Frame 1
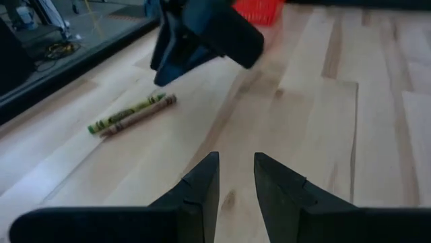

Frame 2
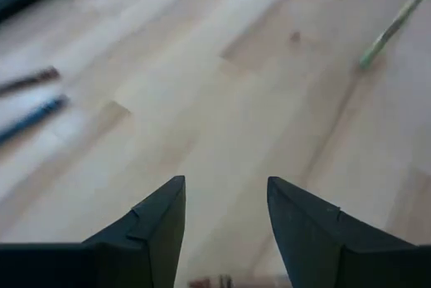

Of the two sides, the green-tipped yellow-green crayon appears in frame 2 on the right.
